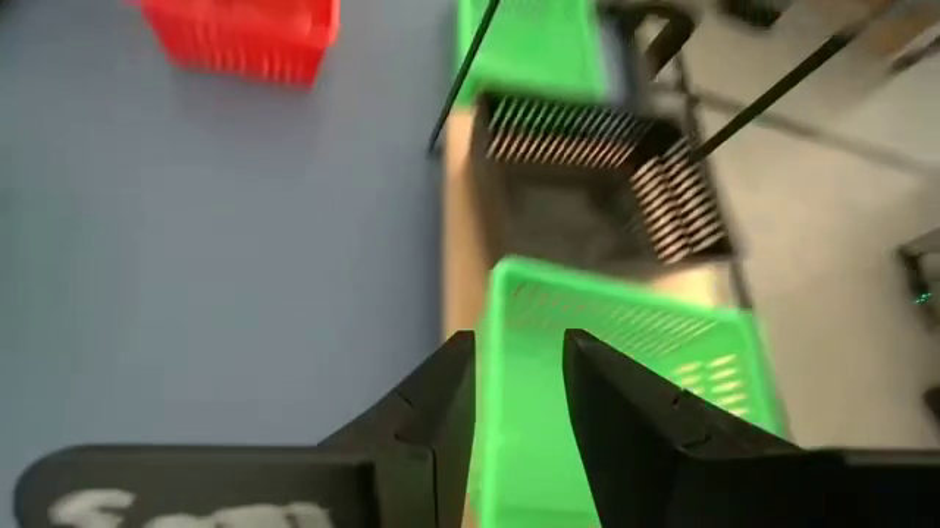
Q1. Robot: what's my move to the red basket seen at column 256, row 38 in my own frame, on all axes?
A1. 145 millimetres left, 87 millimetres up and 229 millimetres forward.

Q2. Check the distance from my fingertips to the green basket seen at column 693, row 342.
A2. That's about 200 millimetres.

Q3. Is the black basket seen at column 598, row 198 inside 300 millimetres of the manipulator's finger tips? Yes or no?
A3. Yes.

